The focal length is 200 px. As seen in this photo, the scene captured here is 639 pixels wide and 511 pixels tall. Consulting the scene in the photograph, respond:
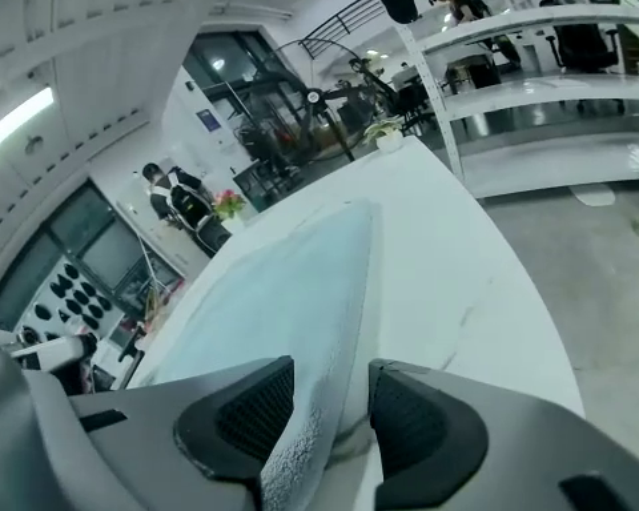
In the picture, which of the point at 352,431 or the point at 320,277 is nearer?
the point at 352,431

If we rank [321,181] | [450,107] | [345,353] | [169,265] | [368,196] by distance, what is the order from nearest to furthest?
[345,353]
[368,196]
[321,181]
[450,107]
[169,265]

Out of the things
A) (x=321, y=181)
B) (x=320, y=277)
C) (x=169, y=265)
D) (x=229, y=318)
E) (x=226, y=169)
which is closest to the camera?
(x=320, y=277)

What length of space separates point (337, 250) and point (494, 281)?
0.456 feet

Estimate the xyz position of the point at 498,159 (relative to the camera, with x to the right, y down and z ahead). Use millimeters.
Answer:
(1196, -669, 1003)

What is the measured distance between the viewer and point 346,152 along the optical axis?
131.2cm

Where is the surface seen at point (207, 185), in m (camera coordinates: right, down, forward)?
(-1.631, -1.015, 2.662)

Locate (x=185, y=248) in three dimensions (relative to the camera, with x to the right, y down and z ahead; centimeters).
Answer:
(-175.1, -10.5, 239.4)

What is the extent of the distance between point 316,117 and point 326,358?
1.40 m

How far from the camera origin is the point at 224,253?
590mm

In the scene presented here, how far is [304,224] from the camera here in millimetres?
373

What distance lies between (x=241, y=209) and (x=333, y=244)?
537mm

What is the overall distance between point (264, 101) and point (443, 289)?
588.5cm

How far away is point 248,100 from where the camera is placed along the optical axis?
4002mm

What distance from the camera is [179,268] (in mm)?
2536

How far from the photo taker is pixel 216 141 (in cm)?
317.2

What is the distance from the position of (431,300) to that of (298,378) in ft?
0.34

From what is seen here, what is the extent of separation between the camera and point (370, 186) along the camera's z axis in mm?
330

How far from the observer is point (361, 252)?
20.4 centimetres

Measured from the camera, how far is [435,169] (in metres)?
0.25

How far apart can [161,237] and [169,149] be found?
5.034 ft

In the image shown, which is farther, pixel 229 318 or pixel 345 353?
pixel 229 318
